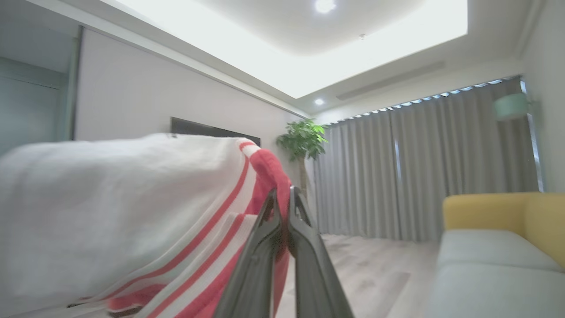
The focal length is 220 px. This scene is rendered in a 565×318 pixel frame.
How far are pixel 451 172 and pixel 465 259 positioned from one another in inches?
85.64

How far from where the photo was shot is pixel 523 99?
2064 millimetres

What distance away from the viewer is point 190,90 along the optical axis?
2.494 meters

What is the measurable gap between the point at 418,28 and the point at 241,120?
2327mm

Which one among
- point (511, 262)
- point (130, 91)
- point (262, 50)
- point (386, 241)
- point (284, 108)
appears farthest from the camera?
point (284, 108)

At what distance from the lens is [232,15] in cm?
217.8

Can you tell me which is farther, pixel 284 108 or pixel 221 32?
pixel 284 108

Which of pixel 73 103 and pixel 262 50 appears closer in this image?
pixel 73 103

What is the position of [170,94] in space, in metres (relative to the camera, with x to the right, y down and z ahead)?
(-1.205, -0.878, 2.308)

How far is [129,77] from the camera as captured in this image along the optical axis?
80.22 inches

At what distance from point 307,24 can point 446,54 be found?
171.8 cm

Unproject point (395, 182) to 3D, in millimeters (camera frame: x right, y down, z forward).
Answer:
(1718, 87, 3312)

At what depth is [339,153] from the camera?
3.927 m

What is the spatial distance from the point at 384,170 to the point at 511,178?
1.474 meters

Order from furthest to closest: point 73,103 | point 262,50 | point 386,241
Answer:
1. point 386,241
2. point 262,50
3. point 73,103

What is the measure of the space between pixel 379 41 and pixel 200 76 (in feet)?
7.183

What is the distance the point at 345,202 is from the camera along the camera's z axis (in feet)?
12.497

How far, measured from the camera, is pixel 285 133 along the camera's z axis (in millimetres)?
3646

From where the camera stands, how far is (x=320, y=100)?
3.813 meters

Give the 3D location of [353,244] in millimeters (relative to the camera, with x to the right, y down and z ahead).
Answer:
(999, 960, 3073)

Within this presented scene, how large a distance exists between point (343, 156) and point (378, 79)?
1.326 m

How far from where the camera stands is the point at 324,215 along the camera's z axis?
13.320 feet
